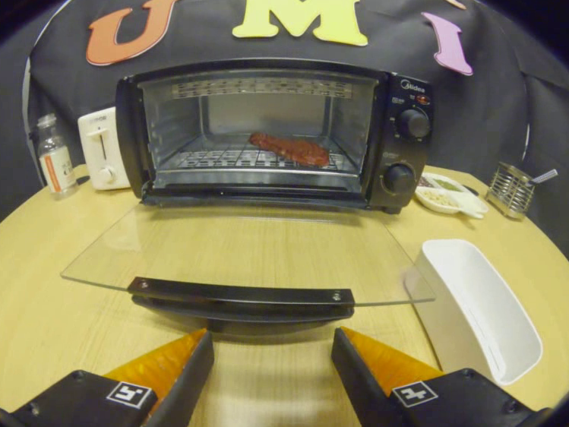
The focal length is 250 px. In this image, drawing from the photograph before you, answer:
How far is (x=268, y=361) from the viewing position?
12.5cm

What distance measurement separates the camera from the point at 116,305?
14.8 cm

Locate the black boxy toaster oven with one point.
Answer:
[276, 134]

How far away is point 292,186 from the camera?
0.273 metres

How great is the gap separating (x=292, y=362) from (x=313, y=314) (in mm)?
44

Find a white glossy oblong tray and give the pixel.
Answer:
(485,306)

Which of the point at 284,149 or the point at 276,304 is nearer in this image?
the point at 276,304

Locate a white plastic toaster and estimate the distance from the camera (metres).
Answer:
(102, 148), 0.288 metres

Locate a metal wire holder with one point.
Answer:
(511,188)

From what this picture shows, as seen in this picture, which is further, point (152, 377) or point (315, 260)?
point (315, 260)

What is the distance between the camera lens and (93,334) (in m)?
0.117

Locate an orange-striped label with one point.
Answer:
(55, 158)

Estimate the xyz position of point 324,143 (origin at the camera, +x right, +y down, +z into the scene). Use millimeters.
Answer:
(71, -144, 414)

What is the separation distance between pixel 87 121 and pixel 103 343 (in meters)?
0.363

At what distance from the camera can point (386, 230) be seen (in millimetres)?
266

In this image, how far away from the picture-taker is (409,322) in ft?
0.497

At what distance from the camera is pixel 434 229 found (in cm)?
27.7

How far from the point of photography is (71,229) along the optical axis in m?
0.239

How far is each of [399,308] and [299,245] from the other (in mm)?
114

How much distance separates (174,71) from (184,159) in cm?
15.6

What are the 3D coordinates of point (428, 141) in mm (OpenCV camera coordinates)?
(152, -92, 216)

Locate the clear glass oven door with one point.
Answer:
[244, 245]
